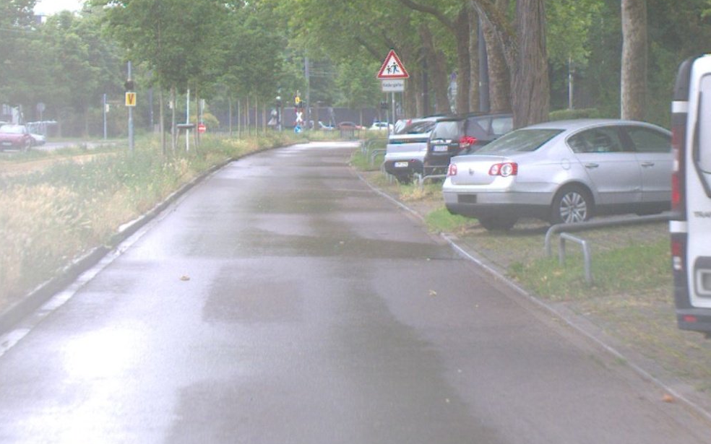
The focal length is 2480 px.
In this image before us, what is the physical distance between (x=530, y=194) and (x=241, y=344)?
16.0 metres

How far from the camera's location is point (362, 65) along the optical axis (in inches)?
2513

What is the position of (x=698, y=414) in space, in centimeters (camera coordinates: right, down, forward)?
(187, 104, 1356)

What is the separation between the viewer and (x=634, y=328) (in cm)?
1840

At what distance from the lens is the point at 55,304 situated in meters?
19.7

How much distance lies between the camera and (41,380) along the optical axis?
14609 mm

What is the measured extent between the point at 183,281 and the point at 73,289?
11.5ft

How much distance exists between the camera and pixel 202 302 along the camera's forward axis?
20.4 metres

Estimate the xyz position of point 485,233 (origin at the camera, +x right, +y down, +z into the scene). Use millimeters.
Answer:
(1730, 148, 33133)

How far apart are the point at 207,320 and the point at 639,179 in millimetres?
15288

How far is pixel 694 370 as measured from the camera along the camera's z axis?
1548cm

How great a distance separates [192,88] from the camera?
7204 centimetres

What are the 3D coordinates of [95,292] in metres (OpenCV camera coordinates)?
(-2.28, 0.61, 21.64)

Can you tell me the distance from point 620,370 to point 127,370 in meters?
3.17

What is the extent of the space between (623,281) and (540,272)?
2506 millimetres

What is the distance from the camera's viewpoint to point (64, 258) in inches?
881

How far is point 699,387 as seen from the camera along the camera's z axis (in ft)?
48.0
